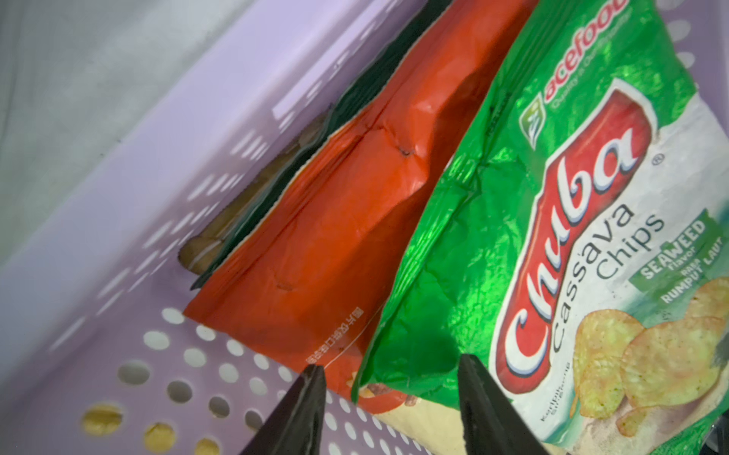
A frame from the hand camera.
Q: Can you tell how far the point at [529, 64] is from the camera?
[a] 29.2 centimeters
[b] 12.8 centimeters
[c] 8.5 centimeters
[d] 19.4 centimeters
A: [c]
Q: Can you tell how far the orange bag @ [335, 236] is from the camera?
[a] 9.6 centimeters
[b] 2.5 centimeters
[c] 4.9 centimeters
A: [a]
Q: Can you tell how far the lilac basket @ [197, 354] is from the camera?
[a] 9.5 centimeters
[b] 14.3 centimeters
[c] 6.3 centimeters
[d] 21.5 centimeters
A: [a]
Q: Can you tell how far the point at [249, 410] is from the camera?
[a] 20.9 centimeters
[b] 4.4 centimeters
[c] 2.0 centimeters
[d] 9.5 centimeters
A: [d]
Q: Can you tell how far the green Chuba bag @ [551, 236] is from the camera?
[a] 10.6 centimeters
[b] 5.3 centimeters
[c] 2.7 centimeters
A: [a]
